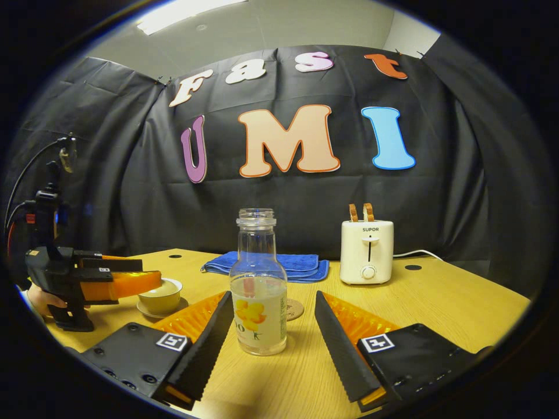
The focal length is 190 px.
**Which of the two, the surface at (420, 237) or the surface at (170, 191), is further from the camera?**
surface at (170, 191)

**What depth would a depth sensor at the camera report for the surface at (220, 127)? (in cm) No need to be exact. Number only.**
77

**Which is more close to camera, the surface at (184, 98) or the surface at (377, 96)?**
surface at (377, 96)

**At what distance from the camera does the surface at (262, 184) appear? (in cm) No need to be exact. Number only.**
71

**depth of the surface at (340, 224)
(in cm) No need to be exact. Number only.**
63

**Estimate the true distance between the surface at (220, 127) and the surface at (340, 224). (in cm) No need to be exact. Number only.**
72

